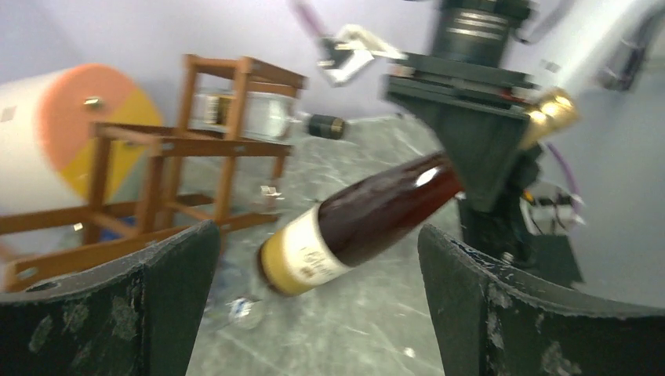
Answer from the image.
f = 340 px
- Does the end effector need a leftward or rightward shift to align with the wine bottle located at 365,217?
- Right
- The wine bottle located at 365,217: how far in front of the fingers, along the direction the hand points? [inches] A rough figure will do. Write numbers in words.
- Four inches
